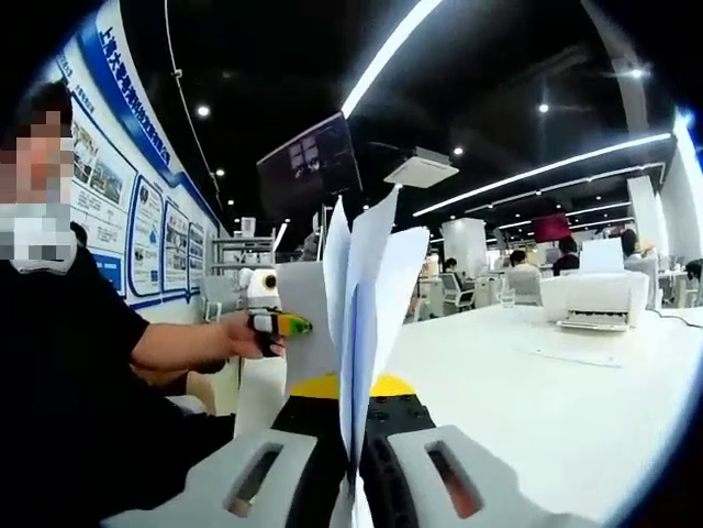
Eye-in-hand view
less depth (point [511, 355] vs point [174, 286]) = point [511, 355]
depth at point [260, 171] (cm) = 110
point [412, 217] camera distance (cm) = 581
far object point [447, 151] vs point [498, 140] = point [447, 151]
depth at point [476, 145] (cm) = 279
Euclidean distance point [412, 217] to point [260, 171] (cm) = 521
